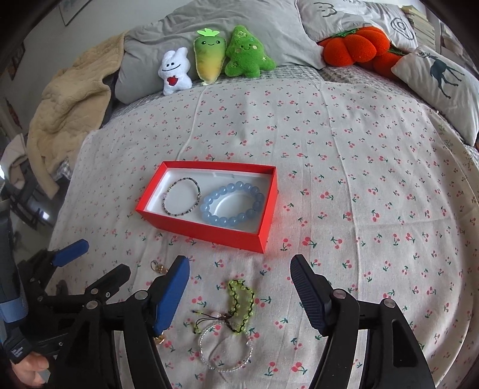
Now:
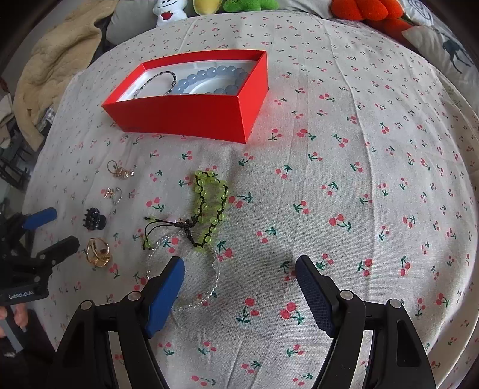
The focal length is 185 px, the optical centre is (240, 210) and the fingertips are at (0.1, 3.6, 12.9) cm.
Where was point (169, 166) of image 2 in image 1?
[206, 272]
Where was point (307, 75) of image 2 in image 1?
[310, 172]
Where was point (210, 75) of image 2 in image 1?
[230, 190]
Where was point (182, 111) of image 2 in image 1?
[213, 234]
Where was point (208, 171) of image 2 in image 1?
[237, 278]
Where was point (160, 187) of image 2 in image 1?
[201, 288]
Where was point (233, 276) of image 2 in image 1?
[261, 349]
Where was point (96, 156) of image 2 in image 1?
[134, 249]
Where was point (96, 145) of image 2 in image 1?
[131, 238]
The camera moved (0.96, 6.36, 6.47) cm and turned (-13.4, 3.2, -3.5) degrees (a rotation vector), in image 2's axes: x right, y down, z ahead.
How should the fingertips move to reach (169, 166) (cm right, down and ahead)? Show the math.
In image 1: (206, 272)
Lens distortion: too large to triangulate
Depth by eye ~ 16.3 cm
Right of the camera ~ -6.7 cm
Down from the camera ~ -4.2 cm
Offset = (right, down, depth) - fingertips = (-6.7, -4.2, 16.3) - (0.1, 3.6, 12.9) = (-6.8, -7.8, 3.4) cm
If I closed now, would that point be between the fingertips? no
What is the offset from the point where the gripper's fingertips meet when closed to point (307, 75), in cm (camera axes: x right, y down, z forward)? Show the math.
In image 1: (310, 172)
Lens distortion: too large to triangulate
Depth by eye ~ 18.1 cm
Right of the camera ~ 8.7 cm
Down from the camera ~ -17.5 cm
Offset = (right, down, depth) - fingertips = (8.7, -17.5, 18.1) - (0.1, 3.6, 12.9) = (8.6, -21.1, 5.2) cm
If I closed now, would that point be between the fingertips? no
